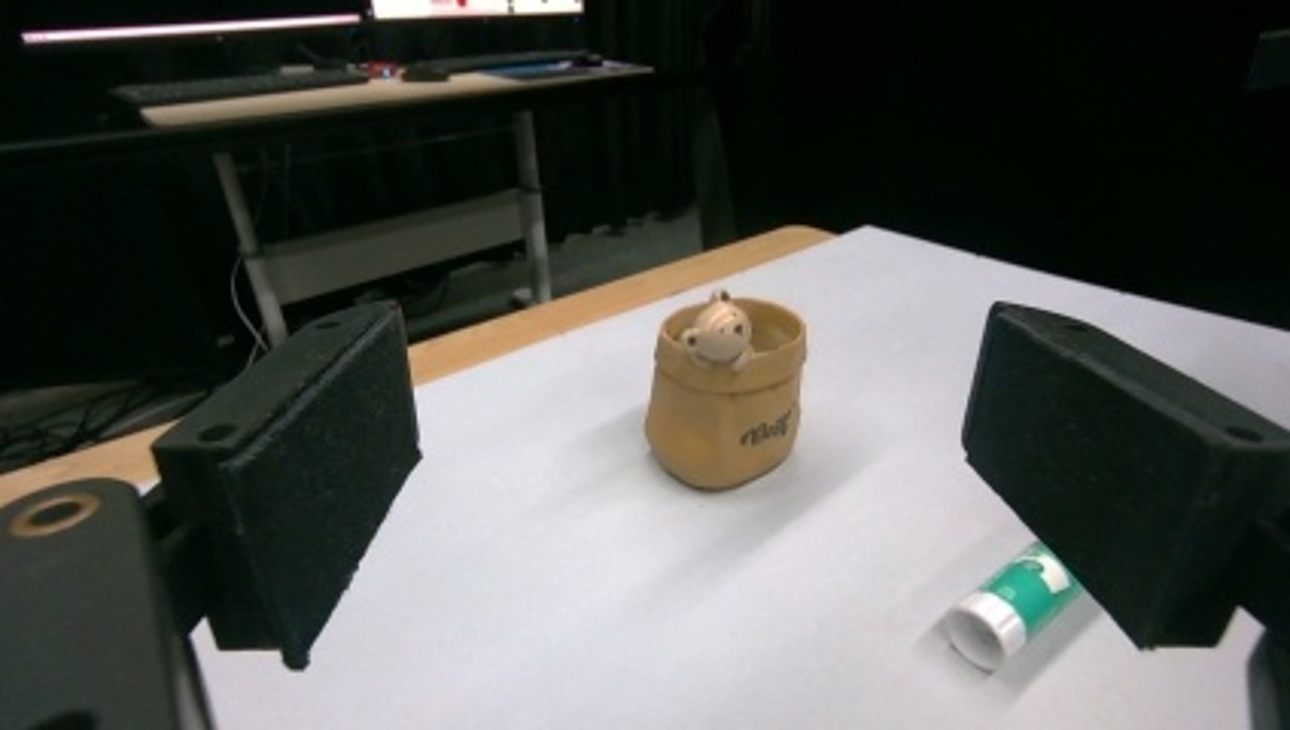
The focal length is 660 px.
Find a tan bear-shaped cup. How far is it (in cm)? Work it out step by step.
Location: (722, 415)
Opposite edges: (651, 381), (798, 401)
Apparent span = sqrt((798 - 651)^2 + (401 - 381)^2) = 148 px
True span ≈ 7.8 cm
Distance = focal length * true span / apparent span = 660 * 7.8 / 148 = 34.8 cm
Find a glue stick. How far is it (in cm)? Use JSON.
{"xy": [1005, 612], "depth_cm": 24.8}
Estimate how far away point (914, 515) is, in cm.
33.1
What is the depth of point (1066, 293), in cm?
55.6
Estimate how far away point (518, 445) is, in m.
0.392
